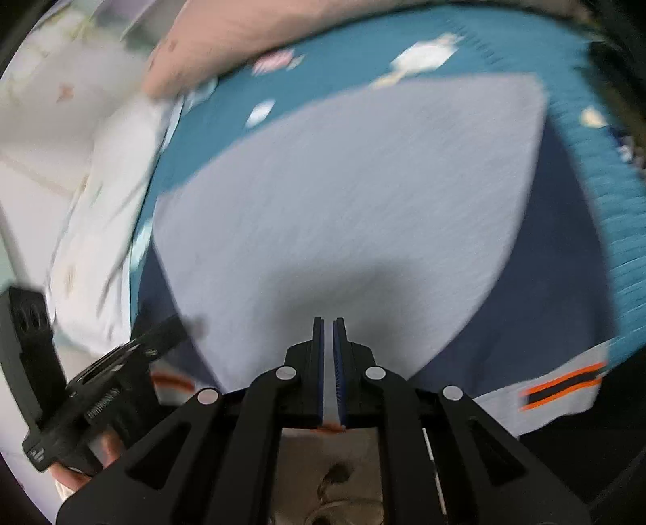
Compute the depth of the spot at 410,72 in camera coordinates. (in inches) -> About 8.6 in
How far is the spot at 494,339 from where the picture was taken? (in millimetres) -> About 117 mm
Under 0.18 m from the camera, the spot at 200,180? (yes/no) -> No
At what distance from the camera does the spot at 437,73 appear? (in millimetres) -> About 204 mm
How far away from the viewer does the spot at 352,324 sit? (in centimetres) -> About 15.3 cm
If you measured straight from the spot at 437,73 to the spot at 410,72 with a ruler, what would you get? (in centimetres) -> About 3.3 cm
